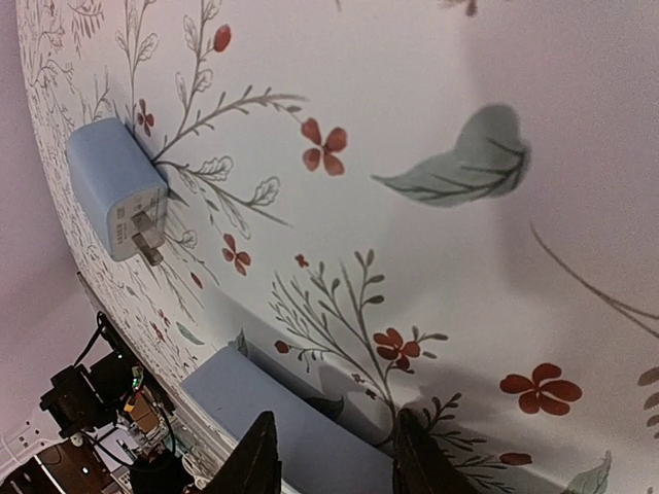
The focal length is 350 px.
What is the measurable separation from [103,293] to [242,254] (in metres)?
0.38

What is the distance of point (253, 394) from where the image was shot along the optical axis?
0.12 metres

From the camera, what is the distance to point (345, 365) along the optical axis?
9.9 cm

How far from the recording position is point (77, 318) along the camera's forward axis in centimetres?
56.8

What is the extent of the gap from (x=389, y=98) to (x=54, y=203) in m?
0.59

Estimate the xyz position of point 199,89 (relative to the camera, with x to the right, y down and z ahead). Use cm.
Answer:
(-3.6, -4.3, 8.5)

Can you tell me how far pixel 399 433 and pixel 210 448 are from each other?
1.342 ft

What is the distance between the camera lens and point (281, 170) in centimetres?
7.9

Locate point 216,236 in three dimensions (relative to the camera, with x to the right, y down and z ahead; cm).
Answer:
(-3.8, -0.3, 11.2)

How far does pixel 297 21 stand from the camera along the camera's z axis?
58 millimetres

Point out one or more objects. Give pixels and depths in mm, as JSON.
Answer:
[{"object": "light-blue adapter", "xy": [114, 201], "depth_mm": 102}]

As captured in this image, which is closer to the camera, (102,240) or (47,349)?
(102,240)

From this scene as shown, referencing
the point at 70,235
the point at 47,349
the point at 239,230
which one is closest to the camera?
the point at 239,230

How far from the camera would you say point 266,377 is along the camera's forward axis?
12.2 cm

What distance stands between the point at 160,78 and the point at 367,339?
0.10 m

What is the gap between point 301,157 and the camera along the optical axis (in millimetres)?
74

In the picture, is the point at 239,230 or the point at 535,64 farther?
the point at 239,230

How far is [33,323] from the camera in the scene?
1.585ft
